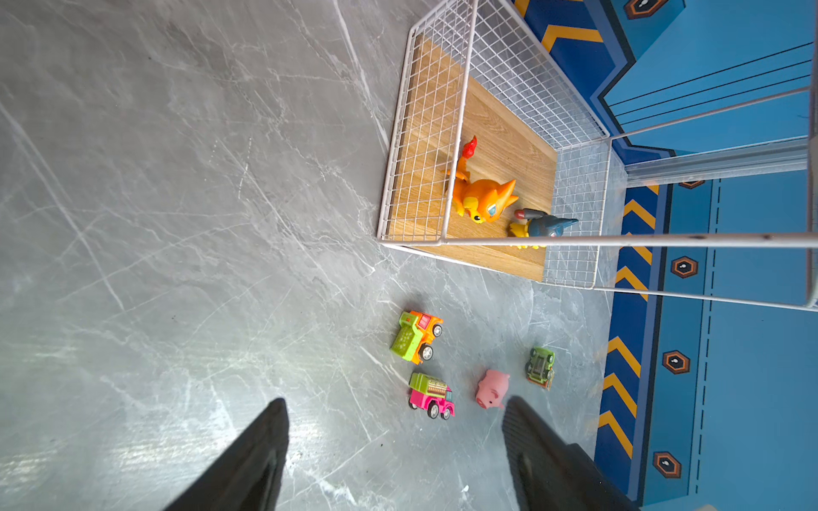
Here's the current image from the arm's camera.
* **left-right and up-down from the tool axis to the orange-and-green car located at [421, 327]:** Right by 2 cm, down by 9 cm.
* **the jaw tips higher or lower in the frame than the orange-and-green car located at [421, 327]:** Lower.
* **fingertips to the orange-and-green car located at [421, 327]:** 18 cm.
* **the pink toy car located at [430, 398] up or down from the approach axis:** Down.
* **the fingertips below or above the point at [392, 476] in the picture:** Above.
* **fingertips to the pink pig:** 30 cm.
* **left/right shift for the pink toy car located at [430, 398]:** Right by 3 cm.
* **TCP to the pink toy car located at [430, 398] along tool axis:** 13 cm.
